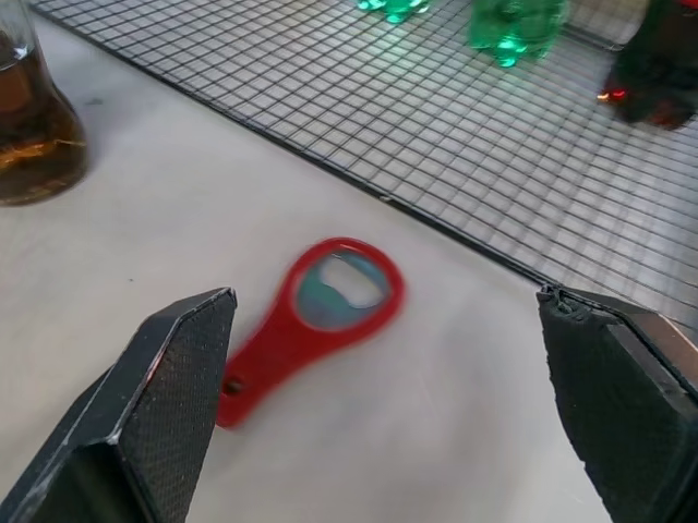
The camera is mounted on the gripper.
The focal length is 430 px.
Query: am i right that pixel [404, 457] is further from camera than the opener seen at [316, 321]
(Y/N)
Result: N
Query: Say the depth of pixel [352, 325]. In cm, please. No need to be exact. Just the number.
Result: 16
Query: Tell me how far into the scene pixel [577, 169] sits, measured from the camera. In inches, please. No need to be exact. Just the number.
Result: 10
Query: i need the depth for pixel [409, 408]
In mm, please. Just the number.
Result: 144
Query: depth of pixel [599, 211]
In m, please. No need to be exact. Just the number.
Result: 0.22
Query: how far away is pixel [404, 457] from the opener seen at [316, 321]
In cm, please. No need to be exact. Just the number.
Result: 5
